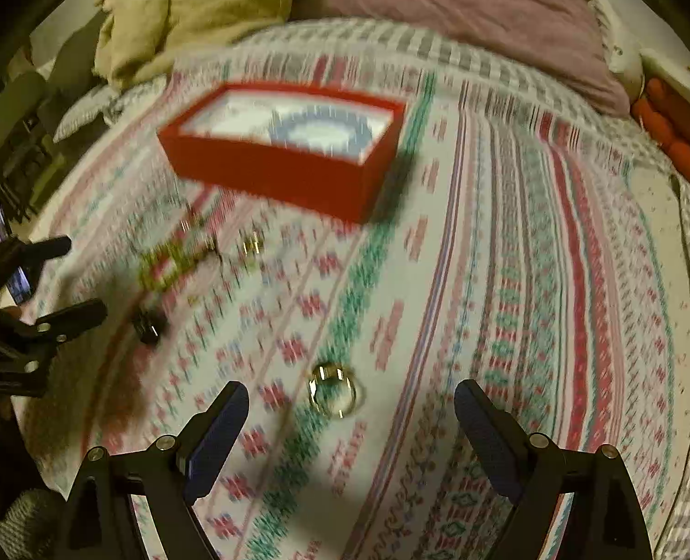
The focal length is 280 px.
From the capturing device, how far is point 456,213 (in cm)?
19.2

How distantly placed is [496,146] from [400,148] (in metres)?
0.10

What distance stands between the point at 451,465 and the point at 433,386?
0.05 metres

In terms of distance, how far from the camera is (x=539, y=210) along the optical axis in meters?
0.20

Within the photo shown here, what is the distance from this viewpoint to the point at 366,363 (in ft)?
0.48

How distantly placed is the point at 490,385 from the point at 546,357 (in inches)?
1.89

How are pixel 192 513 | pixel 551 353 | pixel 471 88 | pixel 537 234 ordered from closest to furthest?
1. pixel 192 513
2. pixel 551 353
3. pixel 537 234
4. pixel 471 88

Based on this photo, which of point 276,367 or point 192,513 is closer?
point 192,513

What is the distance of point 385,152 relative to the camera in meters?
0.18

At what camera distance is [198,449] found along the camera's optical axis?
6.2 centimetres

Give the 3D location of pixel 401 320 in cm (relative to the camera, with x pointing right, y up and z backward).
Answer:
(3.2, -2.2, -15.6)

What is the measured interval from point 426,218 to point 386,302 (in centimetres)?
7.3

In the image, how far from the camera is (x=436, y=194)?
0.665 feet

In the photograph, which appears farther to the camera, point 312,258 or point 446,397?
point 312,258

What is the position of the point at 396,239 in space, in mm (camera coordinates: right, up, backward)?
(33, 27, -183)

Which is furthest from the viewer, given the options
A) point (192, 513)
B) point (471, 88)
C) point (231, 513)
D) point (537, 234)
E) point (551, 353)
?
point (471, 88)

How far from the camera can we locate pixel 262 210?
0.20m

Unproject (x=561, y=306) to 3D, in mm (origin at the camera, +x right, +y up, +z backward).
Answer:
(153, -15, -156)

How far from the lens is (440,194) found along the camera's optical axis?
0.665 feet

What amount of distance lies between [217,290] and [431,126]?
0.24m

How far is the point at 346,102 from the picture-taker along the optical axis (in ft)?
0.65

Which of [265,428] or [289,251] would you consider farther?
[289,251]

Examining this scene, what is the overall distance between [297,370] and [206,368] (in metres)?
0.05
